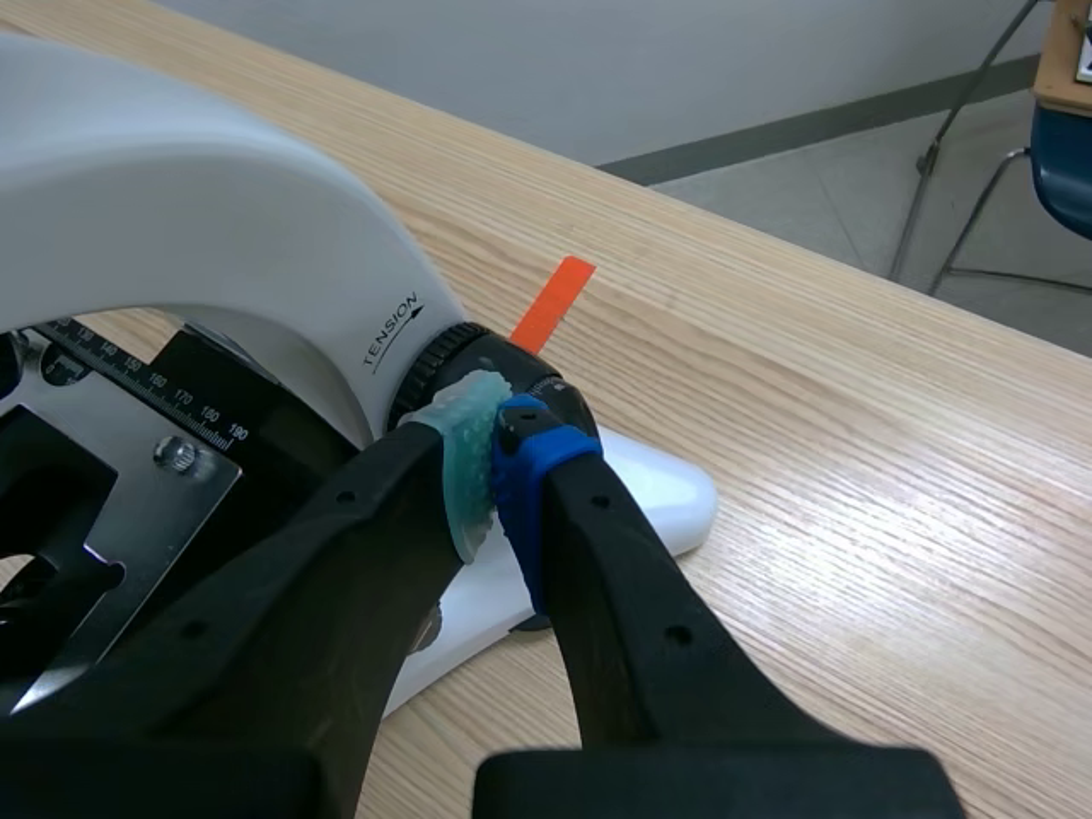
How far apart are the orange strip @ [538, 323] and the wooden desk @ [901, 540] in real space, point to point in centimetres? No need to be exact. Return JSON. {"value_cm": 22}
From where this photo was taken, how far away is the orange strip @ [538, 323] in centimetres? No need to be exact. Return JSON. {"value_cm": 39}
